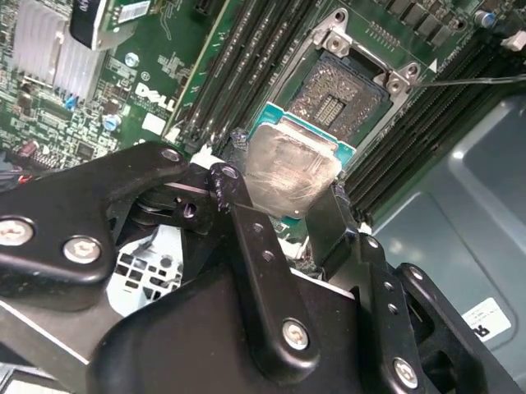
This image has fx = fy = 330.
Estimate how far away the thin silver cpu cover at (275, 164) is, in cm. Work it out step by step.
True size ≈ 3.9 cm
Opposite edges: (248, 151), (324, 189)
Size in the image = sqrt((324 - 248)^2 + (189 - 151)^2) = 85 px
Distance from the camera = focal length * true size / size in the image = 330 * 3.9 / 85 = 15.1 cm
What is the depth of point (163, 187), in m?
0.099
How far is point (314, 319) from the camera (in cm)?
7.7
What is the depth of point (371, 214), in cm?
25.6
